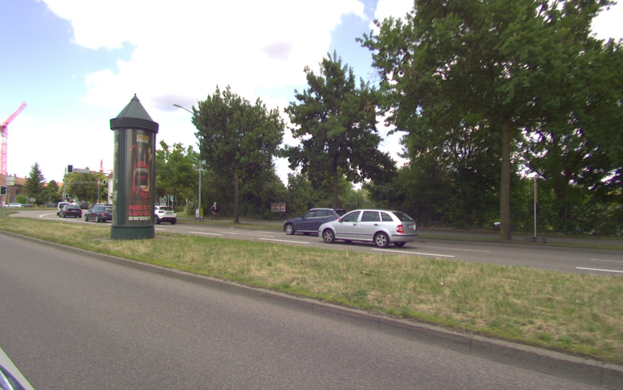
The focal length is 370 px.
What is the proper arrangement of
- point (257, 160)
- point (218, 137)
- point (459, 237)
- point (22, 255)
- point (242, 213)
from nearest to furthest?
point (22, 255)
point (459, 237)
point (257, 160)
point (218, 137)
point (242, 213)

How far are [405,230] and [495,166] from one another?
12679mm

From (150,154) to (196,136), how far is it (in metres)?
14.5

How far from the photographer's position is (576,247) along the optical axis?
48.0ft

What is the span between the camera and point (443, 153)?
80.3ft

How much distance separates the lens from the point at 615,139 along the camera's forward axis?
16.4 metres

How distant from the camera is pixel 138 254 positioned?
29.8ft

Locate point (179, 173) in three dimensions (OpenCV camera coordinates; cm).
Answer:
(-1268, -203, 3531)

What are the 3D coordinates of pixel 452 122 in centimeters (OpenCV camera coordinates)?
(703, -351, 1880)

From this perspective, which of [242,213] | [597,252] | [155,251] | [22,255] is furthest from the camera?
[242,213]

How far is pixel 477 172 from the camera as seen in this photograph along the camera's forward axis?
22.9 metres

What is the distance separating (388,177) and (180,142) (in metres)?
22.7

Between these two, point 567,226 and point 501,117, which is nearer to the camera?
point 501,117

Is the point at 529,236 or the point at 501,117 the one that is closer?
the point at 501,117

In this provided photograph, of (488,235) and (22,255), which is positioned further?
(488,235)

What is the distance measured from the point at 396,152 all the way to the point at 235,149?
12.0 metres

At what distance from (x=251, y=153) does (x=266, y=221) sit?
8084mm

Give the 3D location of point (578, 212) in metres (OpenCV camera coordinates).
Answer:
(14.41, 0.89, 20.46)

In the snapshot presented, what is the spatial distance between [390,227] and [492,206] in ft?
41.9

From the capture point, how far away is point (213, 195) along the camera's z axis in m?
45.8

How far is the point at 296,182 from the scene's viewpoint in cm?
3348

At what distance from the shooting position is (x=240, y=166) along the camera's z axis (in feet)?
98.1

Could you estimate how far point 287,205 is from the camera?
3374cm
